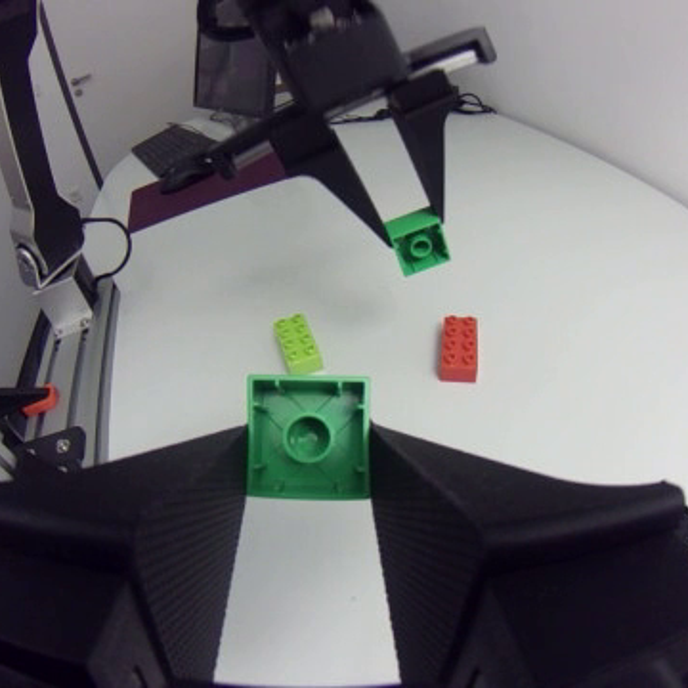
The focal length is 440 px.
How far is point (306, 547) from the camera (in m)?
0.270
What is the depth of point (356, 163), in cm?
77.3
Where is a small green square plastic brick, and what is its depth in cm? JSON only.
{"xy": [306, 427], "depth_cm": 10.8}
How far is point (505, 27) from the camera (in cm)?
75.3
